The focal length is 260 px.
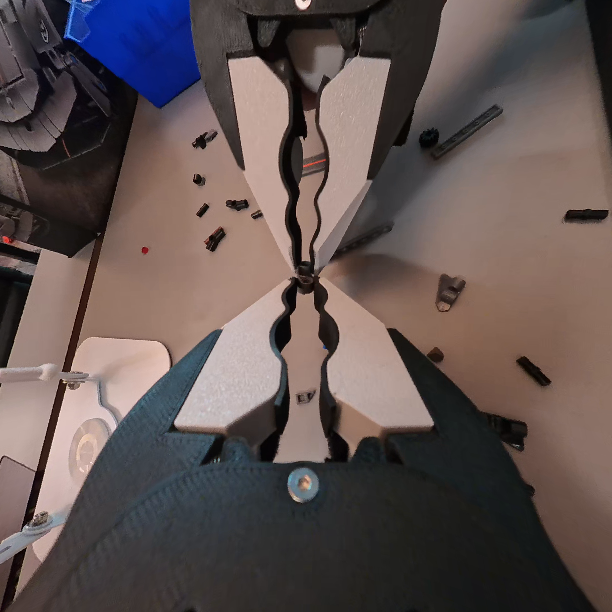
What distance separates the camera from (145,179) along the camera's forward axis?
1.127ft

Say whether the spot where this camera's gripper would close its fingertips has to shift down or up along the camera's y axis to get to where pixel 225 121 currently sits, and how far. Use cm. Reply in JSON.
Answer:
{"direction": "up", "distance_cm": 6.8}

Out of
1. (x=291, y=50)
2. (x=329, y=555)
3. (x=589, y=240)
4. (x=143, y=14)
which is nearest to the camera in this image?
(x=329, y=555)

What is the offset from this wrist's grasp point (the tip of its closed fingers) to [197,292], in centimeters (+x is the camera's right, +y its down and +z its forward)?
(-10.9, 0.1, 10.8)

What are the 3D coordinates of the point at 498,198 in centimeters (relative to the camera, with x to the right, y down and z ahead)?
(12.4, -6.9, 16.6)

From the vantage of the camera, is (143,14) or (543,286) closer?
(543,286)

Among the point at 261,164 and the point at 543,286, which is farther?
the point at 543,286

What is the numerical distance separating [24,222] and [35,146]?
89 mm

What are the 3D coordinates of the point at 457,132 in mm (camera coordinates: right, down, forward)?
(107, -122, 181)

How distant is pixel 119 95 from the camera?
0.380m

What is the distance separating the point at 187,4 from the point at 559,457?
48.7cm

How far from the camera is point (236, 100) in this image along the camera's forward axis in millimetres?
111

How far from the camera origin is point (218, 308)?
0.800 feet

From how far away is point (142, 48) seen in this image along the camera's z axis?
29.7cm

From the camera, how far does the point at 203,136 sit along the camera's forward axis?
0.301 m

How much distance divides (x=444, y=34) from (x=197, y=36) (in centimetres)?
21.8

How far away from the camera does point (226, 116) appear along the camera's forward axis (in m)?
0.115

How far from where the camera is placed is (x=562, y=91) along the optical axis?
16.3 centimetres

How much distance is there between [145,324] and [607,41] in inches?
16.35

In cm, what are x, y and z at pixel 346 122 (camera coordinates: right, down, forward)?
(1.7, -7.6, 10.7)

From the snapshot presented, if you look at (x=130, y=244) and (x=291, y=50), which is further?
(x=130, y=244)

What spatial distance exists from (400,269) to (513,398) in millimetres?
99

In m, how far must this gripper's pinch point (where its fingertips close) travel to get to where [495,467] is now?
0.116

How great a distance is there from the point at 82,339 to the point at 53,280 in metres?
0.147

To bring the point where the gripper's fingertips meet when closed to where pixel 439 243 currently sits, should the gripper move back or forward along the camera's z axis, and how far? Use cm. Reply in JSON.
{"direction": "forward", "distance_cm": 2.3}

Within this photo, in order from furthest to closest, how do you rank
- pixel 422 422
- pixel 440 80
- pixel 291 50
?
pixel 440 80, pixel 291 50, pixel 422 422

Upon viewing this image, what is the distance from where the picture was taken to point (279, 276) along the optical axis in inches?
8.78
